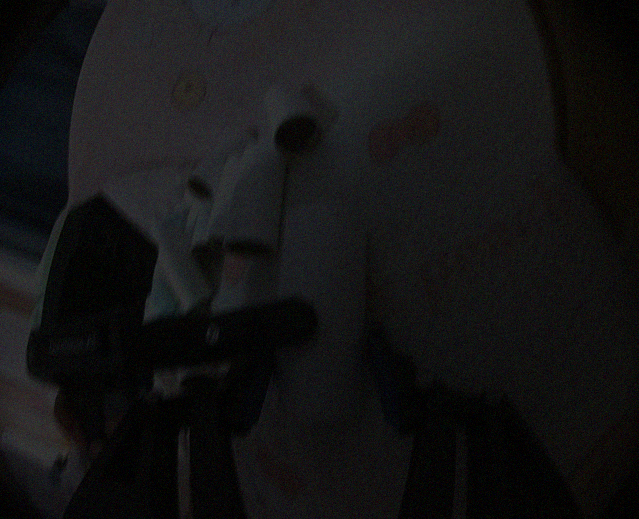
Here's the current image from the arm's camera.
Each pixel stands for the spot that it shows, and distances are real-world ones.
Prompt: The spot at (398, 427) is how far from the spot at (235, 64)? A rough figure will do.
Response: 39 cm

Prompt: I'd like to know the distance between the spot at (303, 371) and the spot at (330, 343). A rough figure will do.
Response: 2 cm

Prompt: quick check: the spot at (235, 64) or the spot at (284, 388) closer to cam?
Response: the spot at (284, 388)

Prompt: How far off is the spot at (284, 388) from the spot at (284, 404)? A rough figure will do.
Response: 1 cm

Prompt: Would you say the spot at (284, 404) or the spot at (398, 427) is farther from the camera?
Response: the spot at (284, 404)

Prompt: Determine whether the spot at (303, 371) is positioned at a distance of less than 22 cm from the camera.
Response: yes

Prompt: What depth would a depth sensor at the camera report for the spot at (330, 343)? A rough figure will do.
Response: 11 cm

